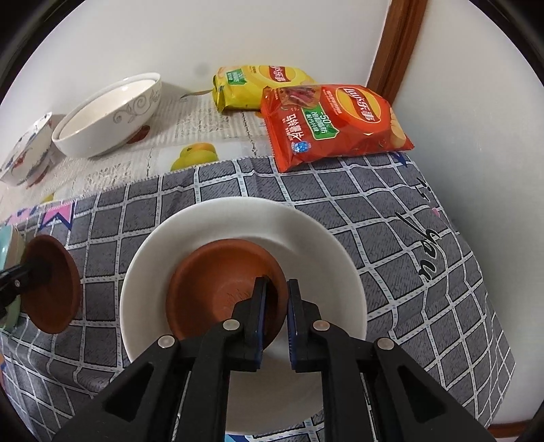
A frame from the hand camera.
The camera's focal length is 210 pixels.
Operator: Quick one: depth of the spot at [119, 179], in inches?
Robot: 7.2 inches
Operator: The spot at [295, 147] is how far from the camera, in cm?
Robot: 18.6 centimetres
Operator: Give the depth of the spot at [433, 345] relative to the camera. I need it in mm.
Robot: 127 millimetres
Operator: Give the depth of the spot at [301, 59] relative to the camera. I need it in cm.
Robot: 31.1 centimetres
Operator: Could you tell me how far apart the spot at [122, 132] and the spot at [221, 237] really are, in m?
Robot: 0.216 metres
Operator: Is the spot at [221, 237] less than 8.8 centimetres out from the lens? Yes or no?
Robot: no
